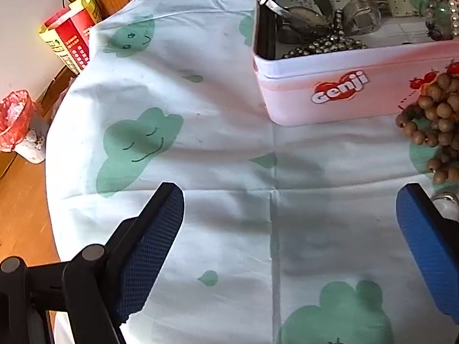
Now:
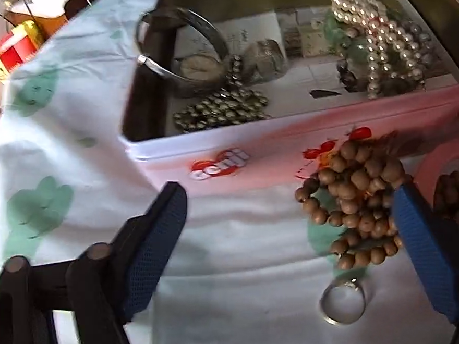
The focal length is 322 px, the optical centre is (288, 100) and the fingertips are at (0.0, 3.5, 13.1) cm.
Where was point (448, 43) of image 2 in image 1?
out of view
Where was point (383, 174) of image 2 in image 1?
out of view
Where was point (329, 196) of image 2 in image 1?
[426, 121]
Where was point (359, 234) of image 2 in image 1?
[450, 153]
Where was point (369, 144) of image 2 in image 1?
out of view
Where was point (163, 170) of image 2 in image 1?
[290, 91]
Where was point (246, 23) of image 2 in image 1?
out of view
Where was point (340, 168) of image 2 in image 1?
[437, 95]
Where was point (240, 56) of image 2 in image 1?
[341, 10]
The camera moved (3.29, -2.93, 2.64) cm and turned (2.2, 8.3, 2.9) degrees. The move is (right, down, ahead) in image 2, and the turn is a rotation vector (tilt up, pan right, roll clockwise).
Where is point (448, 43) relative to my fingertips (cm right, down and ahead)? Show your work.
Match in image 1: out of view, so can't triangulate
Depth ≈ 21.0 cm
Right of the camera ≈ 11.6 cm
Down from the camera ≈ -4.1 cm
From the fingertips = (right, down, depth) − fingertips = (11.6, -4.1, 21.0) − (0.0, 3.5, 13.1) = (11.6, -7.6, 7.9) cm
Is that point where the fingertips would close? no
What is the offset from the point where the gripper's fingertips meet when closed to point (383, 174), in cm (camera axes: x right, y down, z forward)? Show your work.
Match in image 1: out of view, so can't triangulate
Depth ≈ 12.7 cm
Right of the camera ≈ 3.9 cm
Down from the camera ≈ 3.1 cm
From the fingertips = (right, down, depth) − fingertips = (3.9, 3.1, 12.7) − (0.0, 3.5, 13.1) = (3.9, -0.4, -0.4) cm
Is that point where the fingertips would close? maybe
